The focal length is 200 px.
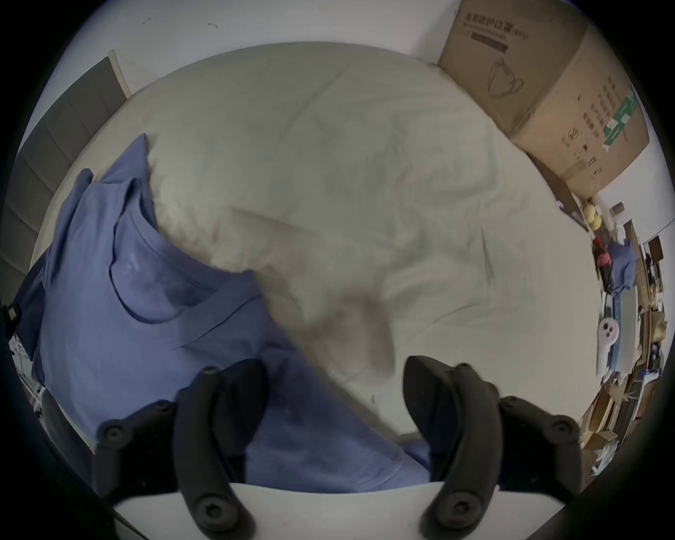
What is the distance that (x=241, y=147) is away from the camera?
0.544 ft

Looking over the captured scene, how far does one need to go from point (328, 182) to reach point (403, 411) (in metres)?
0.186

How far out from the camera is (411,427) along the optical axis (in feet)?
0.356

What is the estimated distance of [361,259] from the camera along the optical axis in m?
0.140

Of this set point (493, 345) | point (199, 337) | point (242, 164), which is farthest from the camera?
point (242, 164)

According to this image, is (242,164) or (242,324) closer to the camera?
(242,324)

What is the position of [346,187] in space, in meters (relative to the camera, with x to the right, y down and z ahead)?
(0.007, -0.070, 0.159)

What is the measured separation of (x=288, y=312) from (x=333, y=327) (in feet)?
0.101

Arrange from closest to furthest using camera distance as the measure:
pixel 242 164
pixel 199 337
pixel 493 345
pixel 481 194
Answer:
pixel 199 337, pixel 493 345, pixel 242 164, pixel 481 194

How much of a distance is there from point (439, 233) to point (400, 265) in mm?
50

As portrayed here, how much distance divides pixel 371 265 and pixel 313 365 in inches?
3.06

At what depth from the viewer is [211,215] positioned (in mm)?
140

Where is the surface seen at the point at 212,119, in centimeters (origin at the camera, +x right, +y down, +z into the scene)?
(-16.9, -20.3, 18.3)

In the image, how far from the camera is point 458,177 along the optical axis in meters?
0.182

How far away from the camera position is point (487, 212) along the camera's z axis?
0.173 m

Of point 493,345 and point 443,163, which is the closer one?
point 493,345

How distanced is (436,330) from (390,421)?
0.240 ft

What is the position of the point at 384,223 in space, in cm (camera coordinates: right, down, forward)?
(3.6, -3.7, 15.2)

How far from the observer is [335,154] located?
171mm

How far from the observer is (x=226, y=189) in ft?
0.488

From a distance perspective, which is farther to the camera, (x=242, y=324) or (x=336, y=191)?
(x=336, y=191)

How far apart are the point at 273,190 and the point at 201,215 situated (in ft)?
0.217

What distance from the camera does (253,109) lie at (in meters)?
0.191
